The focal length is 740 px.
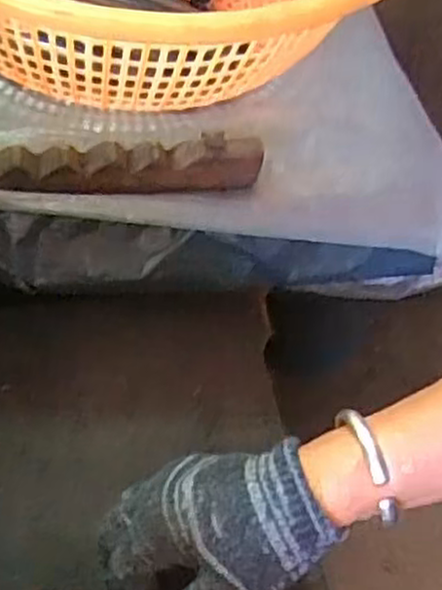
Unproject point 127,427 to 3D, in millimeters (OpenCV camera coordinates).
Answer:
(-69, 96, 528)

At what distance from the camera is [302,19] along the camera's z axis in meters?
0.43

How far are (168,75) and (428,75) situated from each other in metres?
0.87

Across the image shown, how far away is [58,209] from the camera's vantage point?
45.4cm

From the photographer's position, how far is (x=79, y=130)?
513mm

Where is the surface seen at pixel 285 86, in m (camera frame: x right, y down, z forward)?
(0.047, -0.159, 0.578)

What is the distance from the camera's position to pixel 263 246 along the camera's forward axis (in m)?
0.49

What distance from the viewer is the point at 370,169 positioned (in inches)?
22.14

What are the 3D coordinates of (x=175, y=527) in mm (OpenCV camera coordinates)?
(-23, 114, 361)

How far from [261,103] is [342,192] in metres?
0.09

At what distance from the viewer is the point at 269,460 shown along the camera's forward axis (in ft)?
1.23

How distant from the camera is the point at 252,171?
0.50 m

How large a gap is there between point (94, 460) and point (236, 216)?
0.20 m

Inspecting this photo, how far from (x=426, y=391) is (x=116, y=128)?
0.27 m

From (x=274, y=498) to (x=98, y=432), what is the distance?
0.642ft

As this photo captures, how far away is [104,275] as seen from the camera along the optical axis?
49.0 cm

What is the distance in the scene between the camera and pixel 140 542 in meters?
0.37
